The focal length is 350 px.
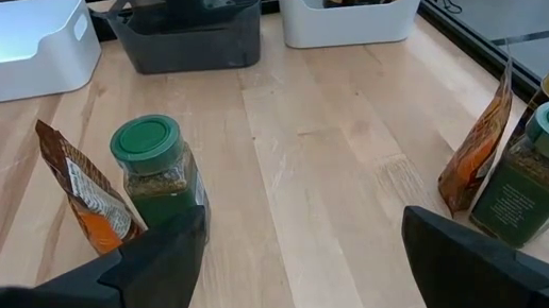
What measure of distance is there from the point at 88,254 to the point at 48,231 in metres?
0.053

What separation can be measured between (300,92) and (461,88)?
0.188m

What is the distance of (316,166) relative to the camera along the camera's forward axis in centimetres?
33.7

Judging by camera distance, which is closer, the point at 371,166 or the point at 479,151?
the point at 479,151

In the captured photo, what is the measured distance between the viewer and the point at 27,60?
41.9cm

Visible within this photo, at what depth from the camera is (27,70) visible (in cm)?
42.9

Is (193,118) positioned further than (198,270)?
Yes

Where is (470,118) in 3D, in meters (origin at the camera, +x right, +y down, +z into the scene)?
(0.209, -0.038, 0.368)

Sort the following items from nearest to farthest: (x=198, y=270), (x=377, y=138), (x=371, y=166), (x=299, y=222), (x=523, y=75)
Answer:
1. (x=198, y=270)
2. (x=299, y=222)
3. (x=371, y=166)
4. (x=377, y=138)
5. (x=523, y=75)

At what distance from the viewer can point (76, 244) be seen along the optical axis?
0.292 metres

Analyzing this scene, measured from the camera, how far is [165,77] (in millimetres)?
475

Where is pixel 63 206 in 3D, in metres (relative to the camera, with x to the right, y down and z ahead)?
(-0.199, 0.050, 0.323)

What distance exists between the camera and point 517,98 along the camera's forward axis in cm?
38.4

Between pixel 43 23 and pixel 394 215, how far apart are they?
54.9cm

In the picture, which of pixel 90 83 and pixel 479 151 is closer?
pixel 479 151

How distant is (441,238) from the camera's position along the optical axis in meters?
0.086

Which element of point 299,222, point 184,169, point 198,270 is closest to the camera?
point 198,270

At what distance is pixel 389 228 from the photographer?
0.282 meters

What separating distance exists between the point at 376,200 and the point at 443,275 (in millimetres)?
223

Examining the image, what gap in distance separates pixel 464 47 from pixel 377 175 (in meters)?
0.263

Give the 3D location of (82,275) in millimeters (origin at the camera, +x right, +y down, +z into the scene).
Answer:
(-35, 22, 62)

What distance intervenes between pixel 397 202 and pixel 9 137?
0.438 m

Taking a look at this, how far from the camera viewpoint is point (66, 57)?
0.435 meters
